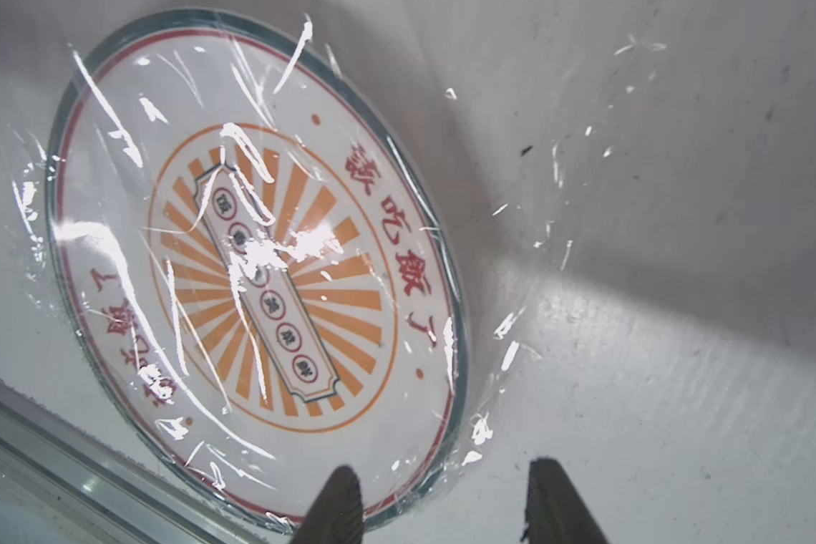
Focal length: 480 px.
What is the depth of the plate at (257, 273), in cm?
16.7
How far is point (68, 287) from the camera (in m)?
0.221
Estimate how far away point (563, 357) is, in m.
0.142
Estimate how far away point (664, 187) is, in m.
0.121
